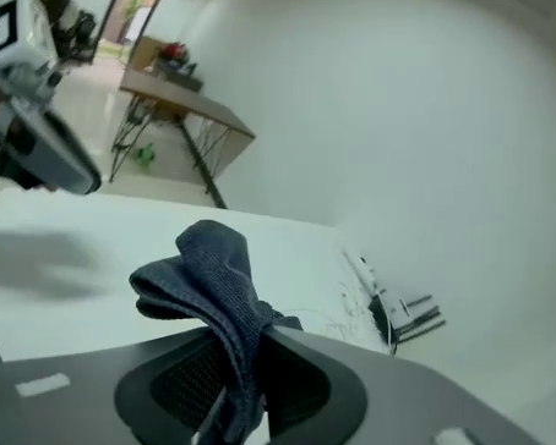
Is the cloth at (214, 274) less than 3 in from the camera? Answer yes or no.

No.

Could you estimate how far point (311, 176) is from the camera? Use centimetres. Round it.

Approximately 110 cm.

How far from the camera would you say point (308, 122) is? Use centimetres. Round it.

Approximately 111 cm.

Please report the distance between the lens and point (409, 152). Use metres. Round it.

Approximately 0.79 m.

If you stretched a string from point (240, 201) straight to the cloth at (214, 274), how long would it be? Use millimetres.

Approximately 1390 mm.

